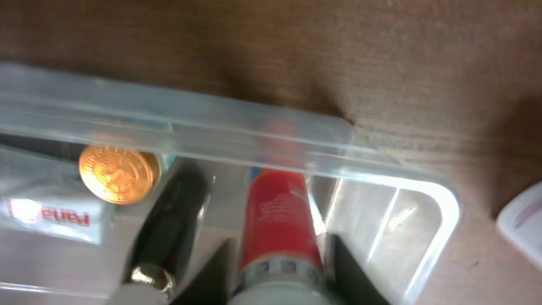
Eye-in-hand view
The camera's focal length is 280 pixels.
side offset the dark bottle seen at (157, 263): 2.2 inches left.
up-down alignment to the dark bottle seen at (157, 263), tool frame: 1.5 inches down.
